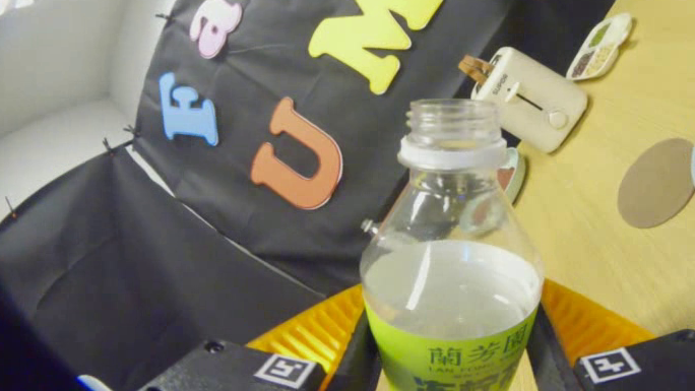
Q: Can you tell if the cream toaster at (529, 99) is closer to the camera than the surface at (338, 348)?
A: no
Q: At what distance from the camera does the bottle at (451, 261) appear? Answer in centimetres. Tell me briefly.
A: Close to 9.2 centimeters.
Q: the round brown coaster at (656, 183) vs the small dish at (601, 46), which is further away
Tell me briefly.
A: The small dish lies farther out.
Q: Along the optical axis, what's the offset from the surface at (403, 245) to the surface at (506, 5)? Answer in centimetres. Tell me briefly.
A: by 43.4 centimeters
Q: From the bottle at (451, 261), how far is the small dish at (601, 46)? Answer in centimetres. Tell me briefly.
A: Best guess: 54.5 centimeters.
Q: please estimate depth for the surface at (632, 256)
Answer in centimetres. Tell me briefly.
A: Depth: 17.9 centimeters.
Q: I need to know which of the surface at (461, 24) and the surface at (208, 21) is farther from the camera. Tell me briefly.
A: The farther one is the surface at (208, 21).
